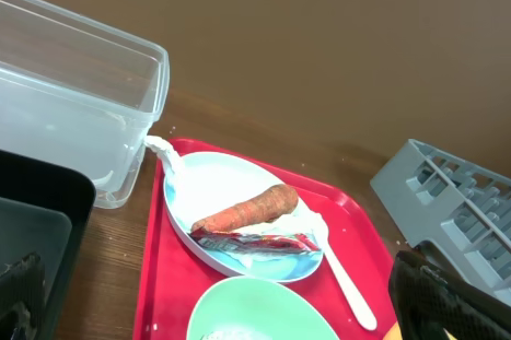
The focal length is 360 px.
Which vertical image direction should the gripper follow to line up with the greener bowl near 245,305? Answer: down
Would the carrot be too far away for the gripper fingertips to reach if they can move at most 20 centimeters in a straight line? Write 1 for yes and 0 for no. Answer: 1
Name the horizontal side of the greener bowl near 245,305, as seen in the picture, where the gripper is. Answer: left
